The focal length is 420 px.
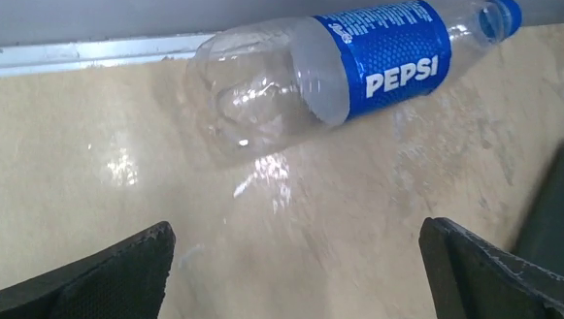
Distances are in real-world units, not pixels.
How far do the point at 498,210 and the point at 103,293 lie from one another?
293 mm

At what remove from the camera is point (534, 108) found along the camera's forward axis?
0.33 m

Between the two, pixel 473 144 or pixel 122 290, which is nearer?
pixel 122 290

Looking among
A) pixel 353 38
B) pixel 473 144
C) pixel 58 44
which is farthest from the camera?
pixel 473 144

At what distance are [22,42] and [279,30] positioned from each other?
0.14 m

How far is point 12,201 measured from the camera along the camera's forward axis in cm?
20.5

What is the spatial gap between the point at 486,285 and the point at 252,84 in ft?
0.61

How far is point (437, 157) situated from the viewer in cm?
29.2

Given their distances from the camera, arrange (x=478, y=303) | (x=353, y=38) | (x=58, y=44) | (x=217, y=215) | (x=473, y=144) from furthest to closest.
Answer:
(x=473, y=144)
(x=58, y=44)
(x=217, y=215)
(x=353, y=38)
(x=478, y=303)

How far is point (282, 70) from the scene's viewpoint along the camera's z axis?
253 millimetres

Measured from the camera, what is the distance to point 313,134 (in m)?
0.26

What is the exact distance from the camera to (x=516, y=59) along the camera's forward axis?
33.1 cm

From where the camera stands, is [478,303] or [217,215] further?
[217,215]

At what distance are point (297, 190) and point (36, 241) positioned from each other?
0.438 ft

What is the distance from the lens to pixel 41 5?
0.713 ft

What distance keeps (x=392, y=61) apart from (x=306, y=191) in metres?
0.09

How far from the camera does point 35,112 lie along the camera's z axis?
0.21m

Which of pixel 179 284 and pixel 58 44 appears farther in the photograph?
pixel 58 44

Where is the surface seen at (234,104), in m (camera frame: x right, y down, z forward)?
(-0.027, -0.032, 0.246)

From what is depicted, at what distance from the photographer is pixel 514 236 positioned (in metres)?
0.31

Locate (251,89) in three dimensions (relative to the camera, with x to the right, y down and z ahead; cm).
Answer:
(-1.7, -4.1, 25.0)

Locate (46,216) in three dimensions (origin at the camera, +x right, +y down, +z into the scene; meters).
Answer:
(-0.110, 0.027, 0.209)

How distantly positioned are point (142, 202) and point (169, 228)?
0.08 m
